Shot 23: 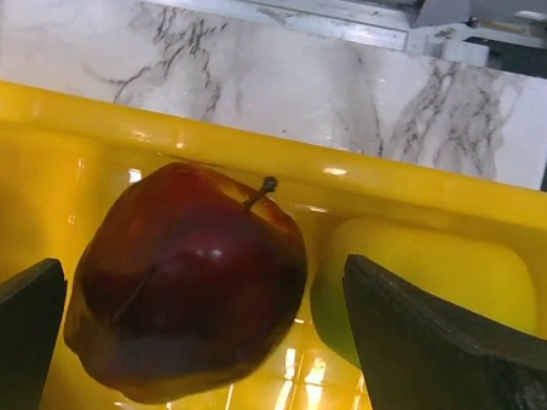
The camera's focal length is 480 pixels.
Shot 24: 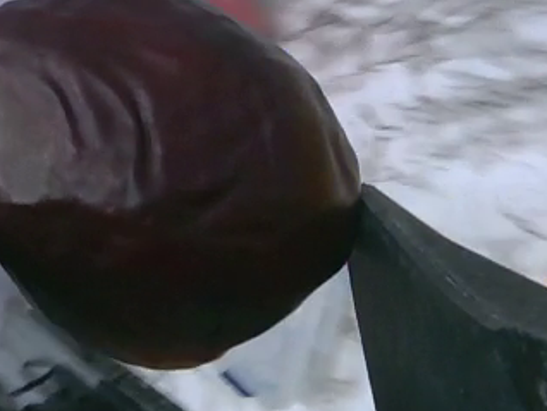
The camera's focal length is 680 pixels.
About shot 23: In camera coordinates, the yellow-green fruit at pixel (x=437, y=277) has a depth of 5.6 inches.
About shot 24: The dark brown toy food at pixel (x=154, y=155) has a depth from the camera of 4.4 inches.
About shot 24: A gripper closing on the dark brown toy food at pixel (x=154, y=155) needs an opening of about 2.6 inches.
